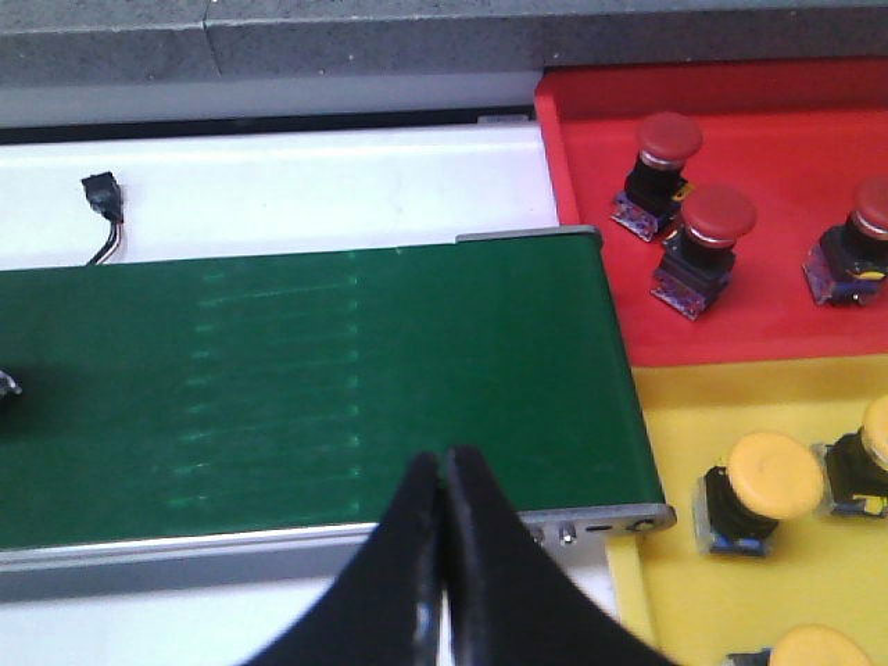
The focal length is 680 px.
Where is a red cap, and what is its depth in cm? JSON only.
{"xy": [670, 138], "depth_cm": 39.5}
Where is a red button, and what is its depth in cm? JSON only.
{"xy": [870, 194], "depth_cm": 36.6}
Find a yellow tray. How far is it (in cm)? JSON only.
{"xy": [704, 607], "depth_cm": 32.3}
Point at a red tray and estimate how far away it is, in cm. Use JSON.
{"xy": [794, 131], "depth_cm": 50.5}
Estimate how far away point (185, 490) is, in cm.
29.4
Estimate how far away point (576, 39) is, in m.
0.451
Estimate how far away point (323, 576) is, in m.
0.335
